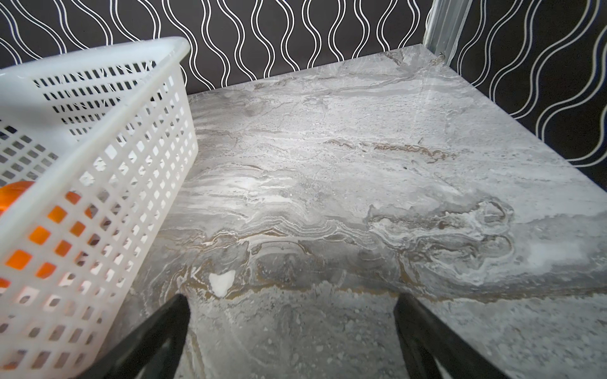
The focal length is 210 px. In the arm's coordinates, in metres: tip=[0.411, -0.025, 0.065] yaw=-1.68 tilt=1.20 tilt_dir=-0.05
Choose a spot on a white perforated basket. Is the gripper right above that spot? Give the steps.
White perforated basket: at (98, 136)
Spot straight below the gripper: (307, 331)
Error right in the picture ≈ -0.103 m
Error up in the picture ≈ 0.068 m
Picture right, in the arm's axes = (cos(yaw), sin(yaw)) = (cos(-1.68), sin(-1.68)) = (-0.109, -0.994)
Picture up, in the arm's axes = (-sin(yaw), cos(yaw)) = (0.994, -0.109)
Move = error right × picture right + error up × picture up = -0.103 × (-0.109, -0.994) + 0.068 × (0.994, -0.109) = (0.079, 0.095) m
Target = tip + move = (0.411, -0.025) + (0.079, 0.095) = (0.490, 0.070) m
Distance to move = √(0.079² + 0.095²) = 0.124 m
Lined up (within 0.02 m)? 0.124 ≥ 0.02, so no
